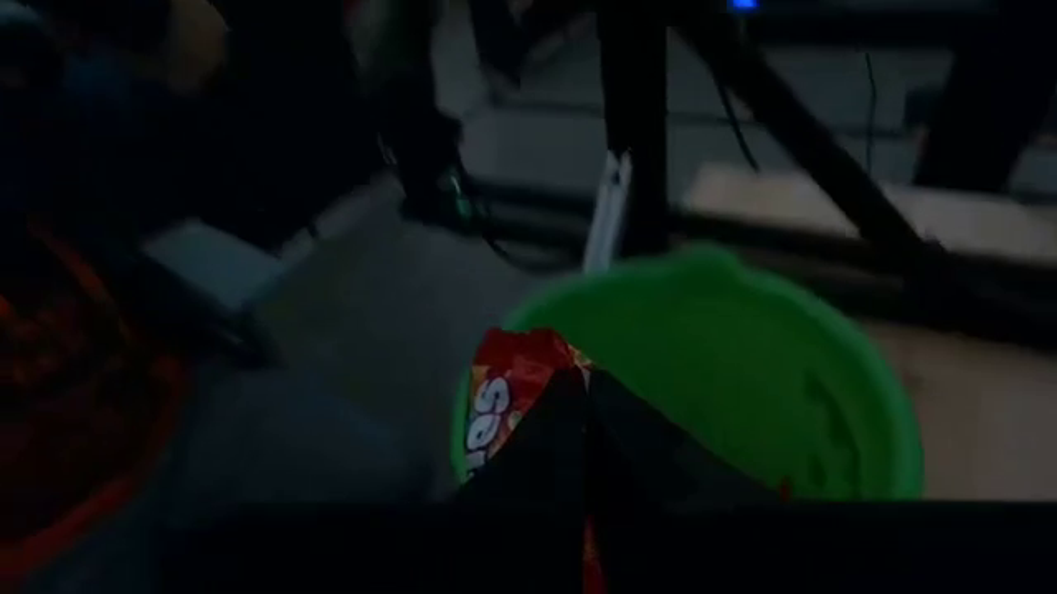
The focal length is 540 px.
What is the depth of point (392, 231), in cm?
198.6
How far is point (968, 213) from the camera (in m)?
0.443
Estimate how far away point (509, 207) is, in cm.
55.7
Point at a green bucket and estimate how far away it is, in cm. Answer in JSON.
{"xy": [753, 365], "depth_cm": 25.5}
